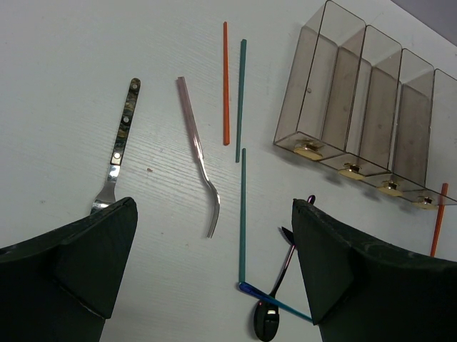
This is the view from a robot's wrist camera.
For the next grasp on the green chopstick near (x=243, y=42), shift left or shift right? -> Right
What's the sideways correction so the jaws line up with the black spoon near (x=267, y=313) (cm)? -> Right: 6.2 centimeters
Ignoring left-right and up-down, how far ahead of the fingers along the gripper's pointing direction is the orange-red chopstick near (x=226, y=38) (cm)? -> 33.1 centimeters
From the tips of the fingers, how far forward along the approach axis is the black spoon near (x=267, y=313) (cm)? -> 0.6 centimeters
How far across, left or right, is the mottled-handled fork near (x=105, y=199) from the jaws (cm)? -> Left: 13.2 centimeters
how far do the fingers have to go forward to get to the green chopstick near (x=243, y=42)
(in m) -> 0.337 meters
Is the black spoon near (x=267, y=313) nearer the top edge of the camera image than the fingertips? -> No
